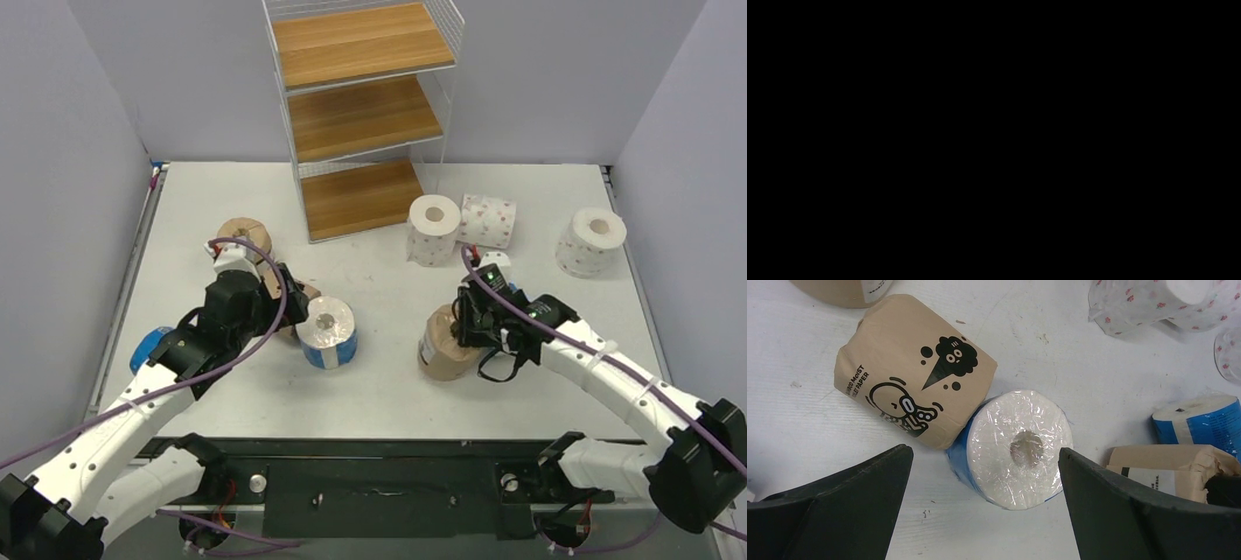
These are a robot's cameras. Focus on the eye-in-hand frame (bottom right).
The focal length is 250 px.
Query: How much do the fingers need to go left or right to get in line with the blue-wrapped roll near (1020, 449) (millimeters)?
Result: 30 millimeters right
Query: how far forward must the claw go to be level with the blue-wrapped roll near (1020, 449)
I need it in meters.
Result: 0.04 meters
